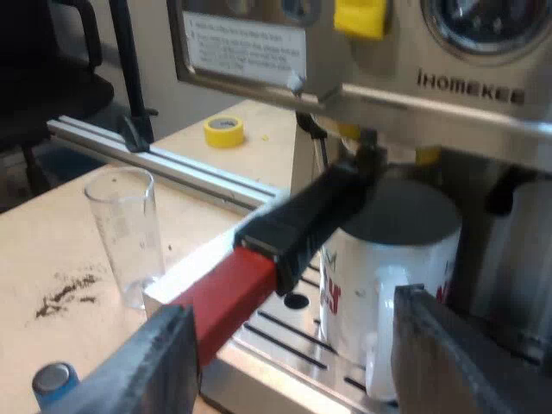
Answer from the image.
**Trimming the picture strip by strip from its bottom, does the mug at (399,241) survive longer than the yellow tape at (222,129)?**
no

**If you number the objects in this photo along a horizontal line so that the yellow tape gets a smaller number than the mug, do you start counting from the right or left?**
left

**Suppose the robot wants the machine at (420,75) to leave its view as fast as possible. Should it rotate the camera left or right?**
left

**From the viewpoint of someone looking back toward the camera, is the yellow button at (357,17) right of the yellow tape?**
no

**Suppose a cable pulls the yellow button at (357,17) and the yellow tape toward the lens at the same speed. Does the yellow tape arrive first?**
no

